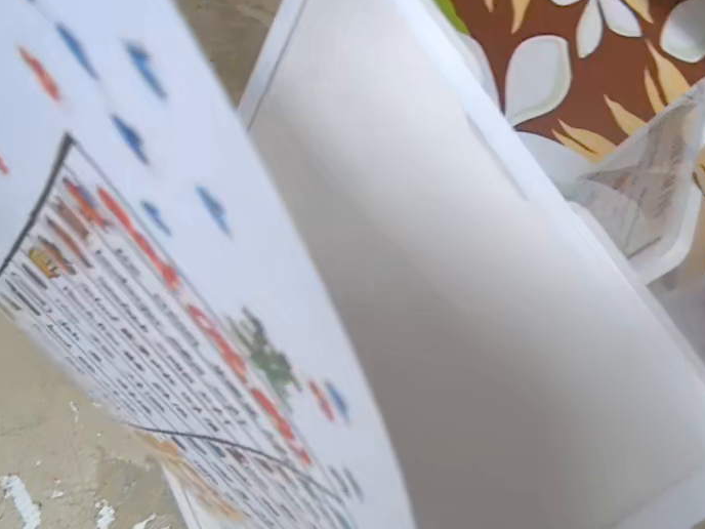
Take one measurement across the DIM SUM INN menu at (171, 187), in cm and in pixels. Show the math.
Real size ≈ 15.4 cm
Endpoints: (0, 309), (429, 4)
Size in pixels = √((429 − 0)² + (309 − 4)²) = 526 px
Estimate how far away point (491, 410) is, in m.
0.23
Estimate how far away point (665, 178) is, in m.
0.40
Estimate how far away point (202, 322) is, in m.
0.11
